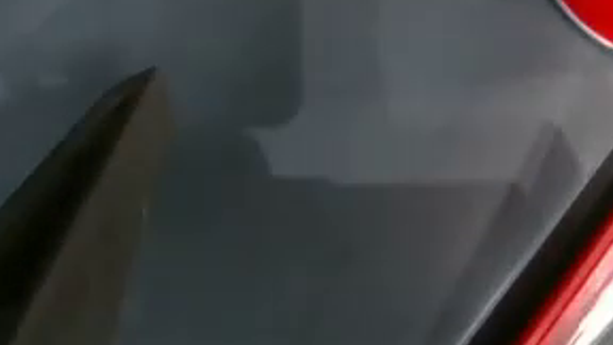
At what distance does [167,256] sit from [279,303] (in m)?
0.03

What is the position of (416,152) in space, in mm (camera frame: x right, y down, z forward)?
(24, -4, 152)

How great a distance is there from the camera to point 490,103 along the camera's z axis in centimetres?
15.3

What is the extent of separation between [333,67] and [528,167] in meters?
0.05

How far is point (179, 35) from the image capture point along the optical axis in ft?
0.51

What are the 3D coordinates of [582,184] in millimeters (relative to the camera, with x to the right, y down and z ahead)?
(62, 3, 151)

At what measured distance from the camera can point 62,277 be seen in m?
0.09

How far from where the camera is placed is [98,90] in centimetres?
15.5

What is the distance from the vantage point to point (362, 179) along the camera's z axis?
0.496 feet

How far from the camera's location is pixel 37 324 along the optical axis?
86mm

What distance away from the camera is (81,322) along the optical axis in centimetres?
9.8

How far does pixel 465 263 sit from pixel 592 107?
46mm

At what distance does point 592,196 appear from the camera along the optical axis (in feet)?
0.49

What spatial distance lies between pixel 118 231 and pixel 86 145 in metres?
0.01

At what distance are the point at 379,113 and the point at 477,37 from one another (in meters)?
0.03

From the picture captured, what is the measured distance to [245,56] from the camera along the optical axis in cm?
15.5

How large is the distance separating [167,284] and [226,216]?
0.059 ft

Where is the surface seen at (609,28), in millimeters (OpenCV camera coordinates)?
(67, -32, 146)
